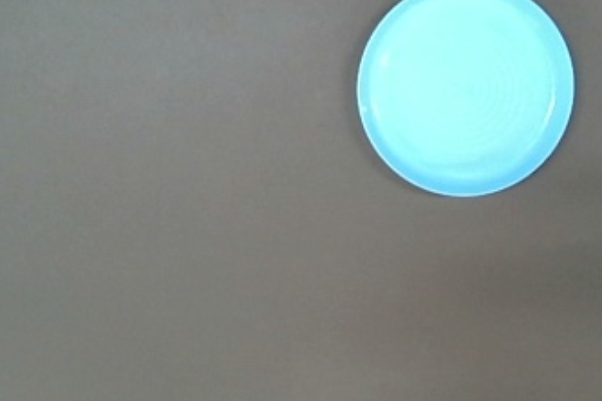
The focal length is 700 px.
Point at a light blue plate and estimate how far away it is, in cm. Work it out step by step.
Pixel: (465, 71)
Edges: (389, 164), (542, 11)
Span in pixels = sqrt((542 - 389)^2 + (164 - 11)^2) = 216 px
Real span ≈ 18.5 cm
Distance = focal length * real span / span in pixels = 700 * 18.5 / 216 = 60.0 cm
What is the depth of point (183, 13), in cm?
61.8
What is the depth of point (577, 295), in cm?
64.0
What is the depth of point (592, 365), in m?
0.650
